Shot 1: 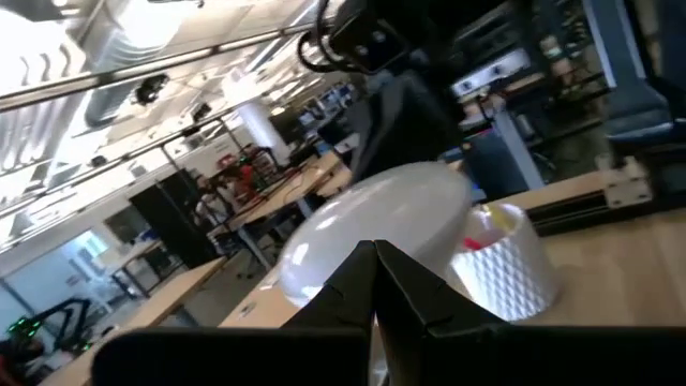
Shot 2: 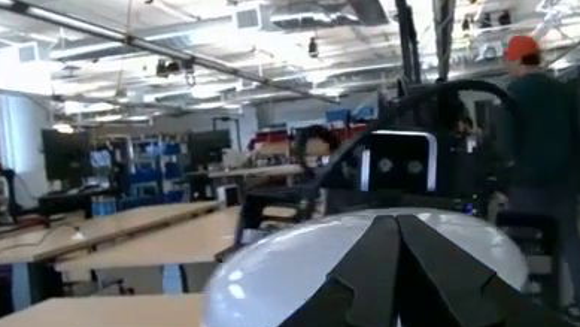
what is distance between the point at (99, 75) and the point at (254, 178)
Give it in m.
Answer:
2.335
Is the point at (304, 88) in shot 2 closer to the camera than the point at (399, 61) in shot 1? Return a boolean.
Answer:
False
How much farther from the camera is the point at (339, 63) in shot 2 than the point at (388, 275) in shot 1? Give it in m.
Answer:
5.938
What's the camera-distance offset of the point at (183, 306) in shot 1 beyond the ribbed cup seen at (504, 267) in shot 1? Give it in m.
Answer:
1.695
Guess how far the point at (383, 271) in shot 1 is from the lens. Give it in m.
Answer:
0.085
